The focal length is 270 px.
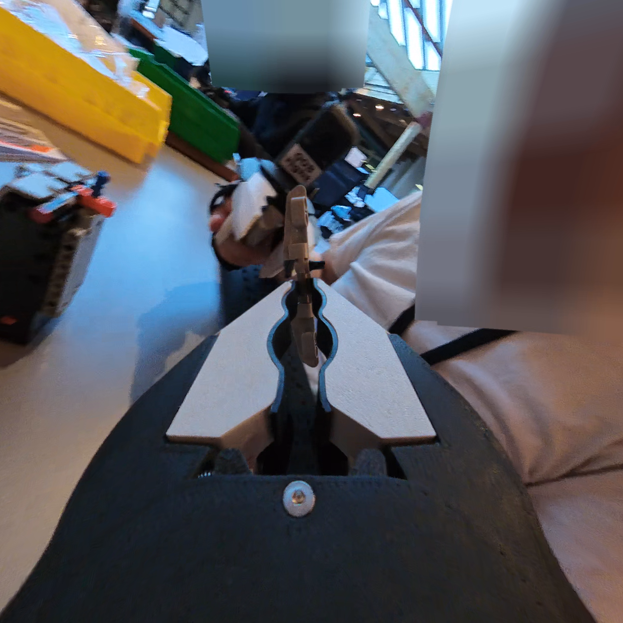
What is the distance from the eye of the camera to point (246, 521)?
0.156ft

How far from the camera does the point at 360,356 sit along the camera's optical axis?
3.43 inches

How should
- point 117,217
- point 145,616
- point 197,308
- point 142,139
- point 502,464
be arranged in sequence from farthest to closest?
1. point 142,139
2. point 117,217
3. point 197,308
4. point 502,464
5. point 145,616

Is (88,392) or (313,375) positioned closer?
(88,392)

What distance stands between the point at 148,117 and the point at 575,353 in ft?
2.107

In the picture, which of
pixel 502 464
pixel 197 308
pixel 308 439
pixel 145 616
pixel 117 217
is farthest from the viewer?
pixel 117 217

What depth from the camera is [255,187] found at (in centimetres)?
21.8

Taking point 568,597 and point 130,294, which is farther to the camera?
point 130,294

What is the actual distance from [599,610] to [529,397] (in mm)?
125

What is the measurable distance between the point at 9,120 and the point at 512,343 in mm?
647

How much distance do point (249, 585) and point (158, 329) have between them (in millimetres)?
268

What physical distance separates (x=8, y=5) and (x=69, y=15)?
0.095 meters

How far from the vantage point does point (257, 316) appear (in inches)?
4.11

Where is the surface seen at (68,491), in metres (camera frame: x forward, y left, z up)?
(0.152, 0.135, -0.099)

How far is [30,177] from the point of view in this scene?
0.467ft

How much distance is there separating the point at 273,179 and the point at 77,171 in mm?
148

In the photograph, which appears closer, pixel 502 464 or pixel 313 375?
pixel 502 464

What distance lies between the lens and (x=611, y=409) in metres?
0.201

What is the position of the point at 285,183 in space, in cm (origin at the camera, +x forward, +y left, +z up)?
(27.9, 2.7, 13.3)

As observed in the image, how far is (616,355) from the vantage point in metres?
0.213

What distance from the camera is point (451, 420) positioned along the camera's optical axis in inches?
2.70

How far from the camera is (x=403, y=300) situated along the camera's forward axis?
0.328 metres

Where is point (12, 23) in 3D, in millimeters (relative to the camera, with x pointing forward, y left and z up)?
(344, 391, 378)
